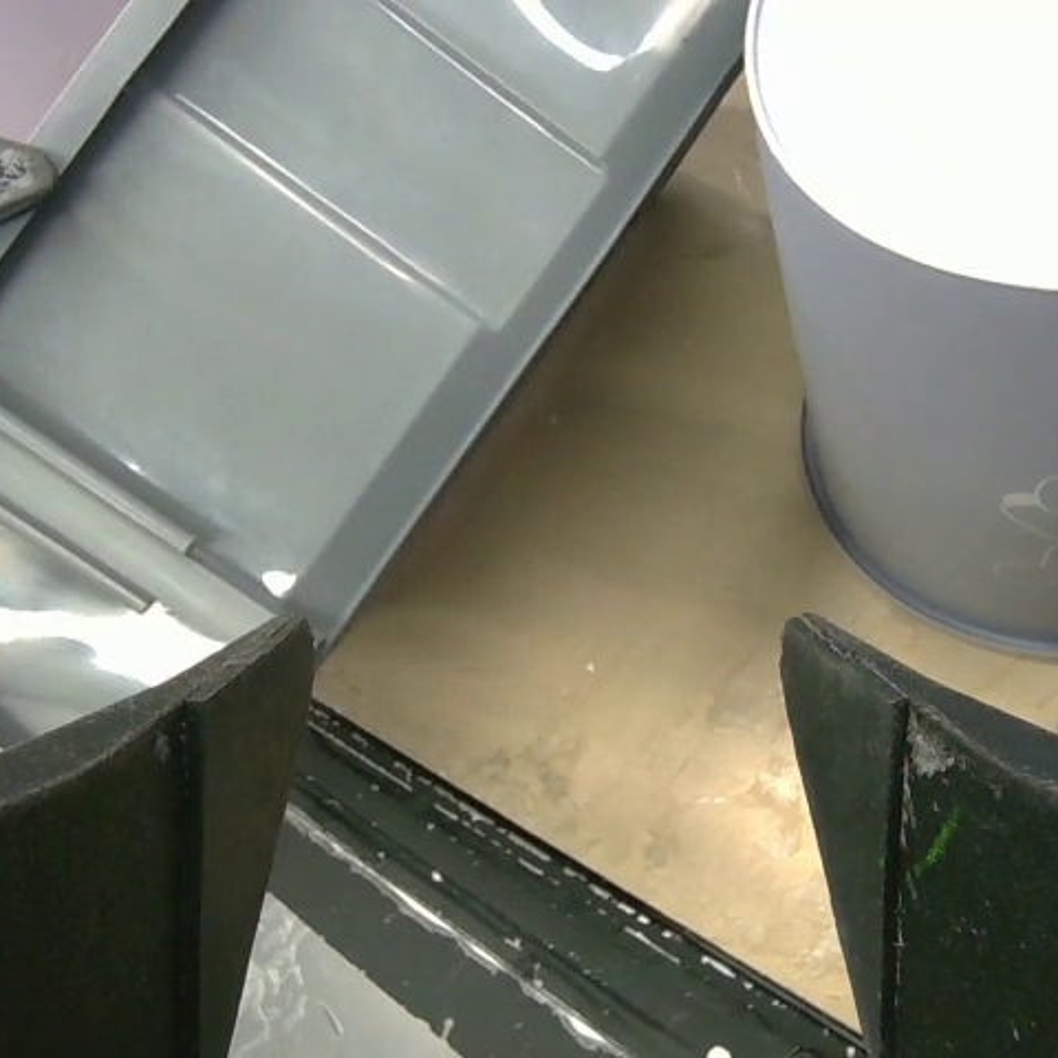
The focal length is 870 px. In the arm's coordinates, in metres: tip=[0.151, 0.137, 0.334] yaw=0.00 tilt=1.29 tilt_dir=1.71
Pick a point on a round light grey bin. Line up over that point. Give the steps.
Round light grey bin: pixel (1019, 320)
Going straight down, the gripper lands at: (827, 785)
Error right in the picture ≈ 0.090 m
Error up in the picture ≈ 0.079 m
Picture right, in the arm's axes = (cos(yaw), sin(yaw)) = (cos(0.00), sin(0.00)) = (1.000, 0.000)
Picture up, in the arm's axes = (-sin(yaw), cos(yaw)) = (0.000, 1.000)
Move = error right * picture right + error up * picture up = 0.090 * (1.000, 0.000) + 0.079 * (0.000, 1.000) = (0.090, 0.079) m
Goal = tip + move = (0.151, 0.137) + (0.090, 0.079) = (0.241, 0.216) m
Distance to move = sqrt(0.090^2 + 0.079^2) = 0.120 m
Lined up before moving (within 0.02 m)? 0.120 >= 0.02, so no
